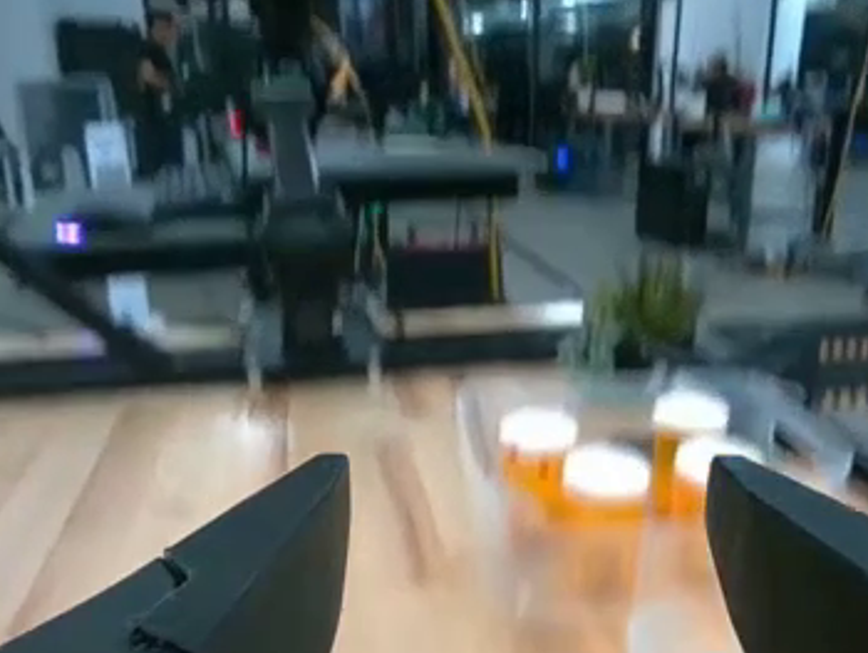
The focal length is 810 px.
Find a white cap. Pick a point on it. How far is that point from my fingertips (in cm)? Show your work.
Where the fingertips would meet: pixel (546, 487), depth ~ 10.9 cm
White cap: pixel (536, 430), depth ~ 46.7 cm
Ahead = object depth - fingertip depth = 46.7 - 10.9 = 35.8 cm
Right of the fingertips ~ 2.9 cm
Down from the fingertips ~ 2.8 cm
Distance = sqrt(ahead**2 + right**2 + down**2) = sqrt(35.8**2 + 2.9**2 + 2.8**2) = 36.0 cm
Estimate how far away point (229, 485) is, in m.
0.552
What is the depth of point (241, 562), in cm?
7.3
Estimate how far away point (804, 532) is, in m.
0.083
